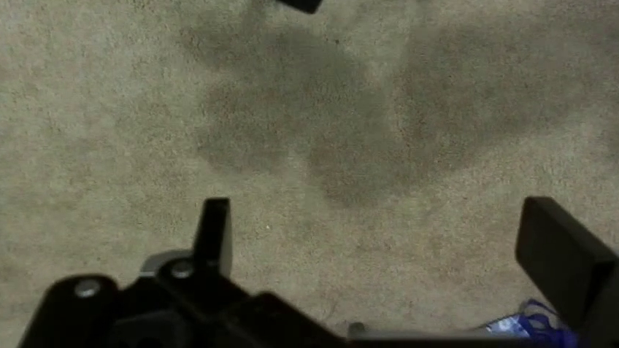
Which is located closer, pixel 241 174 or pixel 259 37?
pixel 259 37

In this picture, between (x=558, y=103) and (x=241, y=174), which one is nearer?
(x=558, y=103)

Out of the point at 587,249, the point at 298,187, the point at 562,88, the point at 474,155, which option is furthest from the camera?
the point at 298,187

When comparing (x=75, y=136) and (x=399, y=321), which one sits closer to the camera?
(x=75, y=136)

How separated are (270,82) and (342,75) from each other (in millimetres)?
155

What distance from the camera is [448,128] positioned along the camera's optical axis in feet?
3.726

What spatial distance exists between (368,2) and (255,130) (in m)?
0.364

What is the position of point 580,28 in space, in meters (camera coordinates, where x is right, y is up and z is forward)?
(0.500, 0.271, 1.019)

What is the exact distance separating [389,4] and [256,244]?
64.5 centimetres

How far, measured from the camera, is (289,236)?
1.307 m

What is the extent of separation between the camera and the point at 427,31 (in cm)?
105.5

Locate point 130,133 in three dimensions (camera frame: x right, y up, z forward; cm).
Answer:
(-42.4, 9.5, 124.3)

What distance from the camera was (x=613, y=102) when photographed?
3.514 ft

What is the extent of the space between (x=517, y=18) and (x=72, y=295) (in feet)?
3.504

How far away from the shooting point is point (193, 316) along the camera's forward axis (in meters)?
0.101

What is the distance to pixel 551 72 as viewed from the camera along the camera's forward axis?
3.480 ft

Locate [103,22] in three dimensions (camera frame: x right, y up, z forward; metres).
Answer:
(-0.448, 0.330, 1.135)

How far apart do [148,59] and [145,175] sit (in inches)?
11.43

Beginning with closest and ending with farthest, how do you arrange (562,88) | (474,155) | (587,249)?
(587,249)
(562,88)
(474,155)

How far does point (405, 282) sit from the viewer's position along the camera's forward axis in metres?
1.315

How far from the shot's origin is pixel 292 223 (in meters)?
1.289

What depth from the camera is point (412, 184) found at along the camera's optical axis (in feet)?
3.946

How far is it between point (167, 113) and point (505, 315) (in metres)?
0.933
